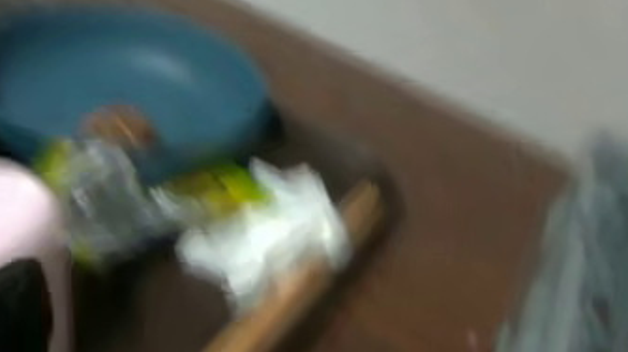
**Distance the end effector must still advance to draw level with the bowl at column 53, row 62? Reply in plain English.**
Along where the gripper points, the separation between its tips and the bowl at column 53, row 62 is 349 mm.

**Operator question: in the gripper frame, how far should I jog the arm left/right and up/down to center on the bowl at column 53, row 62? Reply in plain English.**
The sideways and vertical offset from the gripper's axis to the bowl at column 53, row 62 is 238 mm to the left and 101 mm down.

